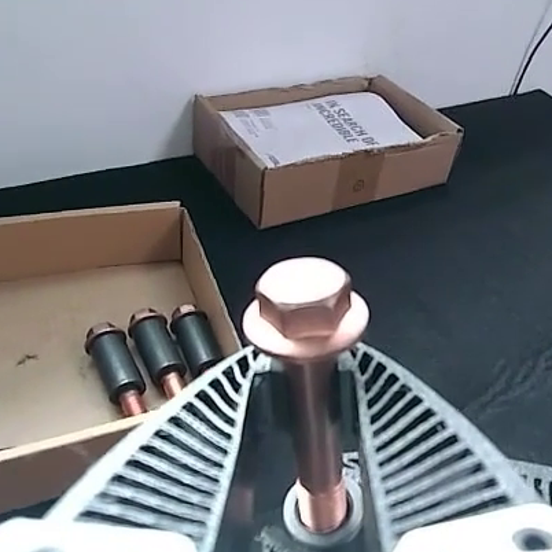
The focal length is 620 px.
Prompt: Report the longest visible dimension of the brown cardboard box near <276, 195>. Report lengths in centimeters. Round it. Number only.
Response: 20

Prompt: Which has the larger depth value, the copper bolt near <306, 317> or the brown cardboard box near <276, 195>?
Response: brown cardboard box

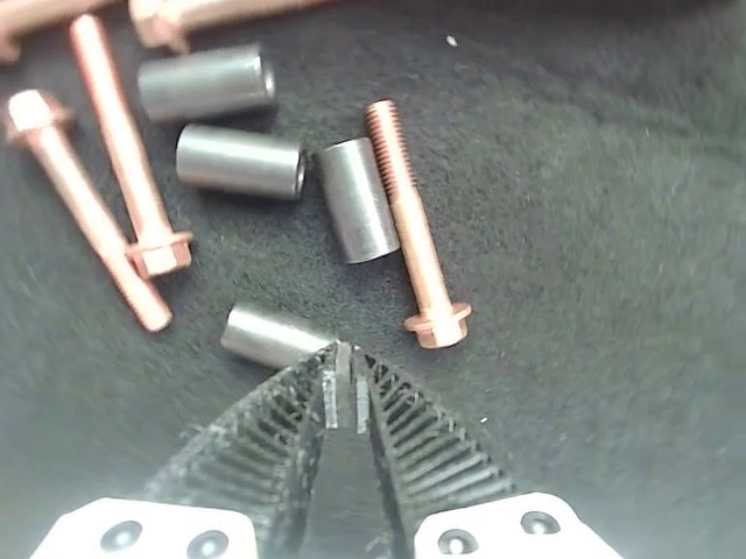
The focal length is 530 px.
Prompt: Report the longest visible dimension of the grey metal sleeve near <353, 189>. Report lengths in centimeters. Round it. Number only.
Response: 3

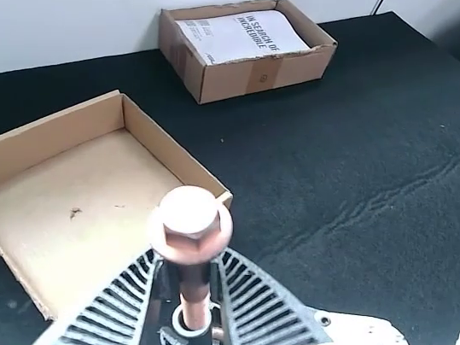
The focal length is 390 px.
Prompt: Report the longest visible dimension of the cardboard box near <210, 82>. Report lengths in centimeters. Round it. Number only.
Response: 20

